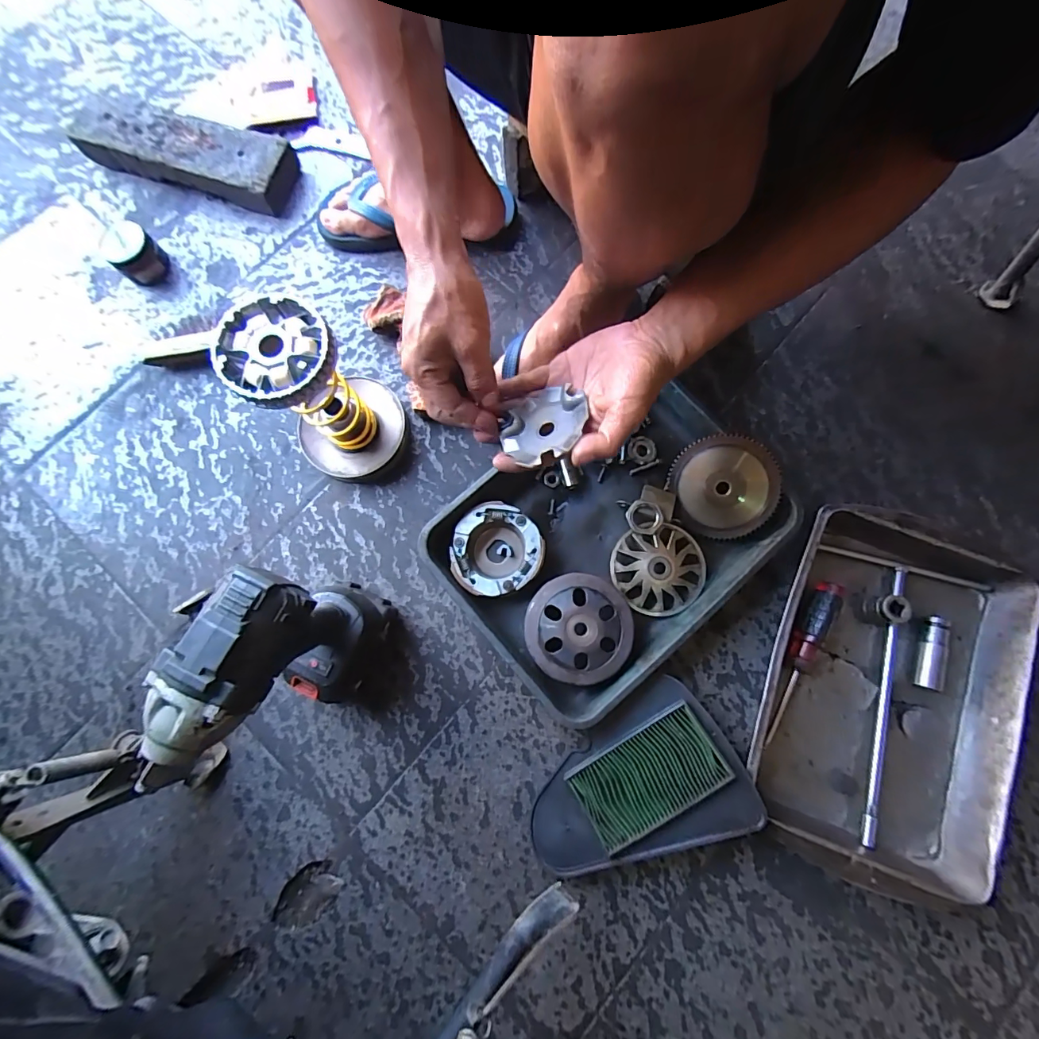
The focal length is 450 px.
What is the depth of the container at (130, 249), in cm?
59.8
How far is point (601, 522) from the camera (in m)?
0.491
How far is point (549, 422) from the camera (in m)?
0.381
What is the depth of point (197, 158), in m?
0.606
